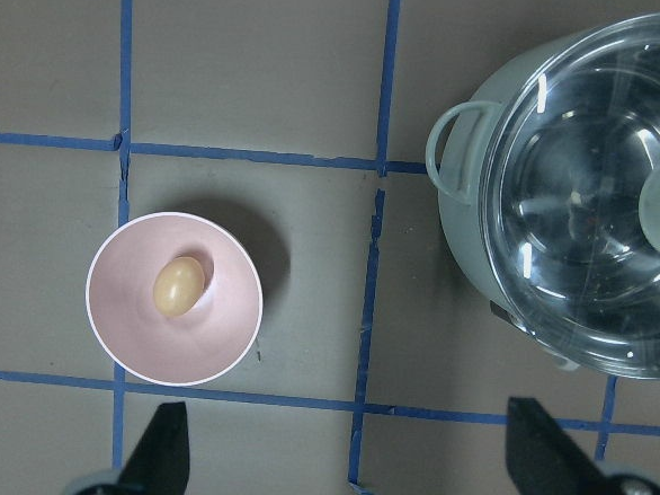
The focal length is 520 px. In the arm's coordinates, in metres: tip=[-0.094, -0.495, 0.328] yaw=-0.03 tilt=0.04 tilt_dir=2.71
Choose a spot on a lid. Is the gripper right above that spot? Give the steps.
Lid: pixel (571, 185)
Where the gripper would land: (330, 251)
Error right in the picture ≈ 0.204 m
Error up in the picture ≈ 0.059 m
Picture right, in the arm's axes = (cos(yaw), sin(yaw)) = (cos(-0.03), sin(-0.03)) = (1.000, -0.030)
Picture up, in the arm's axes = (-sin(yaw), cos(yaw)) = (0.030, 1.000)
Move = error right × picture right + error up × picture up = 0.204 × (1.000, -0.030) + 0.059 × (0.030, 1.000) = (0.206, 0.053) m
Target = tip + move = (-0.094, -0.495) + (0.206, 0.053) = (0.112, -0.442) m
Distance to move = √(0.206² + 0.053²) = 0.213 m
Lined up (within 0.02 m)? 0.213 ≥ 0.02, so no
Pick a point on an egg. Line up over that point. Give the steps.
Egg: pixel (178, 291)
Where the gripper would land: (330, 251)
Error right in the picture ≈ -0.139 m
Error up in the picture ≈ -0.030 m
Picture right, in the arm's axes = (cos(yaw), sin(yaw)) = (cos(-0.03), sin(-0.03)) = (1.000, -0.030)
Picture up, in the arm's axes = (-sin(yaw), cos(yaw)) = (0.030, 1.000)
Move = error right × picture right + error up × picture up = -0.139 × (1.000, -0.030) + (-0.030) × (0.030, 1.000) = (-0.140, -0.026) m
Target = tip + move = (-0.094, -0.495) + (-0.140, -0.026) = (-0.234, -0.521) m
Distance to move = √((-0.140)² + (-0.026)²) = 0.142 m
Lined up before the move (within 0.02 m)? 0.142 ≥ 0.02, so no
